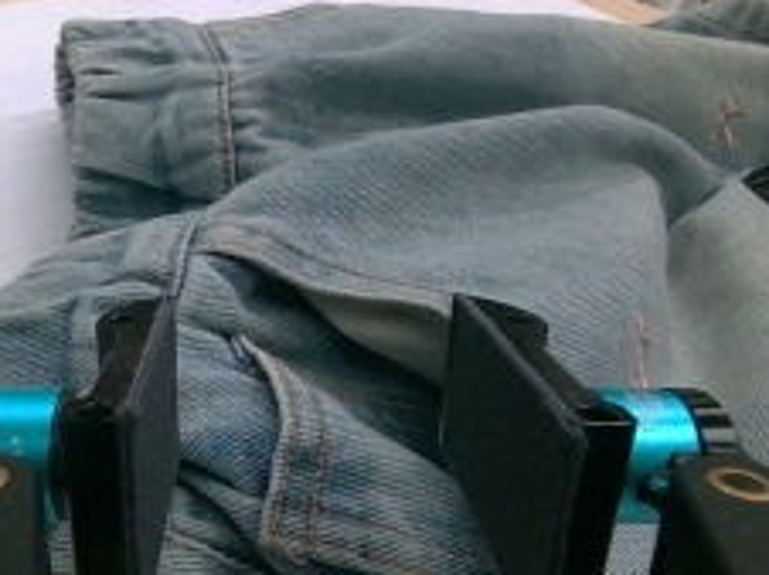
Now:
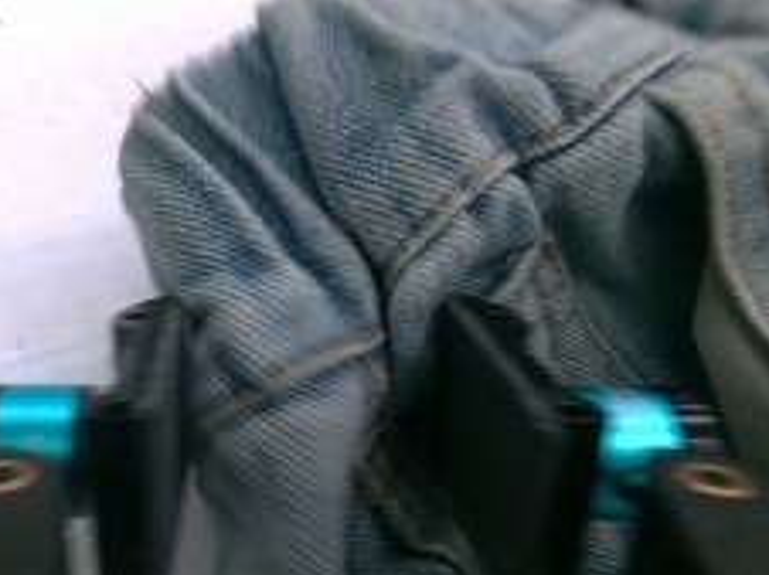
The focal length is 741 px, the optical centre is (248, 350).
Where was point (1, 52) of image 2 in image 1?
out of view
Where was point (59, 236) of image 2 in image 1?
out of view
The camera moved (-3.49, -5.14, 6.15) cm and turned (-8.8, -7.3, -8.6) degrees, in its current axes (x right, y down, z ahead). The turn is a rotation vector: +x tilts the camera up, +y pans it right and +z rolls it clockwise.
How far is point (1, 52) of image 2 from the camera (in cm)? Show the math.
Match in image 1: out of view, so can't triangulate
Depth by eye ≈ 19.6 cm
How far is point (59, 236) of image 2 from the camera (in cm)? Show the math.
Match in image 1: out of view, so can't triangulate
Depth by eye ≈ 15.8 cm
